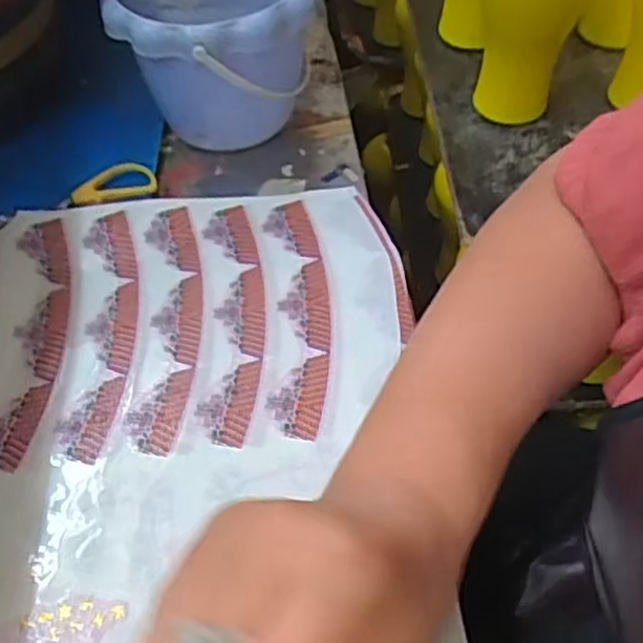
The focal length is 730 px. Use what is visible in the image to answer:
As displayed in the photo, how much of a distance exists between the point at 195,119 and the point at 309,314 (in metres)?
0.196

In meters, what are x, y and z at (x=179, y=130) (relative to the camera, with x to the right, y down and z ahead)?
(-0.114, -0.149, 0.602)

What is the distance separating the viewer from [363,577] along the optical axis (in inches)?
7.60

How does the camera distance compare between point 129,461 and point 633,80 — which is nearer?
point 129,461

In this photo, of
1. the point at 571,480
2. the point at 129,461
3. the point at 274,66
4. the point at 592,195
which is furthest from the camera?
the point at 274,66

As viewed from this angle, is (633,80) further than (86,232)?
Yes

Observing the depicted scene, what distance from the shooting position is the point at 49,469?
41.4cm

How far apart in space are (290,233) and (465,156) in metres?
0.248

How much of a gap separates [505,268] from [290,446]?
16.1 centimetres

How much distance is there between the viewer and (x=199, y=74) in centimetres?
52.9

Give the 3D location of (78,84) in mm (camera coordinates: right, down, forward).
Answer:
(-218, -208, 677)

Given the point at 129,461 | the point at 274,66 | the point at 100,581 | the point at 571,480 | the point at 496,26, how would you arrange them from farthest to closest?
the point at 496,26, the point at 274,66, the point at 571,480, the point at 129,461, the point at 100,581

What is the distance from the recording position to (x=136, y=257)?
528mm

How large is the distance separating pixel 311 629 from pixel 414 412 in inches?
4.91

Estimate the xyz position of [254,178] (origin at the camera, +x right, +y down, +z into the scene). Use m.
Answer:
(-0.053, -0.108, 0.581)

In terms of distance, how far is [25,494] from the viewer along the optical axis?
403 millimetres

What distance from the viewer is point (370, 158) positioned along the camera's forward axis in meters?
1.245

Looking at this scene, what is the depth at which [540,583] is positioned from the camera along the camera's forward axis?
37.3 cm

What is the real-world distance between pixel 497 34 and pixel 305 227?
0.279 metres

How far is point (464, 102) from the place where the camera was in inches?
30.70

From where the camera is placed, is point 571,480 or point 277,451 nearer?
point 277,451

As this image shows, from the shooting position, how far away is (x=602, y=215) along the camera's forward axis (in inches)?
12.88

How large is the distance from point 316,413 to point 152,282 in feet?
0.535
